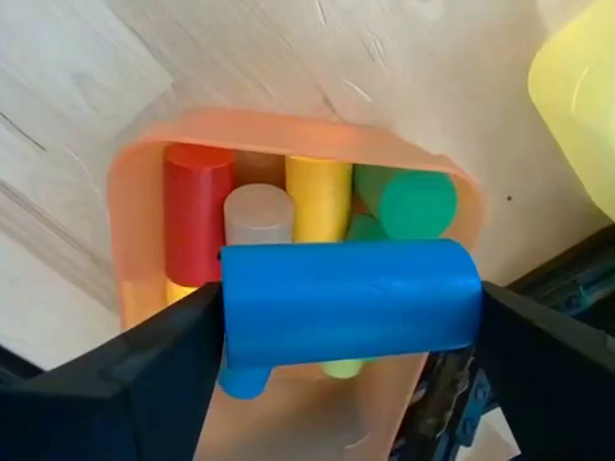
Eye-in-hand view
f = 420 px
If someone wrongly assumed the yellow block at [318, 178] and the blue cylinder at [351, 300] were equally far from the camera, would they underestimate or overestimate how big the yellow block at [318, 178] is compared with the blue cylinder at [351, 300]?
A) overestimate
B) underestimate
B)
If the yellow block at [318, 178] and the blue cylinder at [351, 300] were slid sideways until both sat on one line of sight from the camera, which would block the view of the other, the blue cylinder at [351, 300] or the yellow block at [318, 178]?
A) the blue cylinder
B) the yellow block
A)
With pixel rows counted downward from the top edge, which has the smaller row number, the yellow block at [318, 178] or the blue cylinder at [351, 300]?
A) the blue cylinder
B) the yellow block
B)
